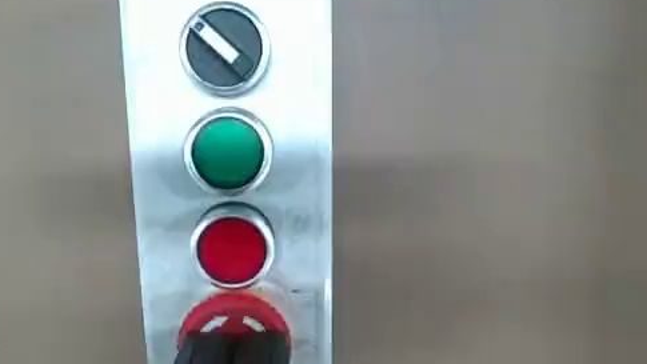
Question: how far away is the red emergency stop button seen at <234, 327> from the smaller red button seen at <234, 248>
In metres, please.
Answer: around 0.026 metres

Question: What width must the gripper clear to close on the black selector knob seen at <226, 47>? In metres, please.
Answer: around 0.026 metres

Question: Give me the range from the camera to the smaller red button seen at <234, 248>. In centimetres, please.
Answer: around 17.5 centimetres

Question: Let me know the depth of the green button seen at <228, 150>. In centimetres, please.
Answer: around 17.2 centimetres

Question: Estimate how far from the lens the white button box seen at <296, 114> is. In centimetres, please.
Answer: around 17.7 centimetres

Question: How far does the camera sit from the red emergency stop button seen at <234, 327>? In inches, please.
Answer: around 6.5 inches

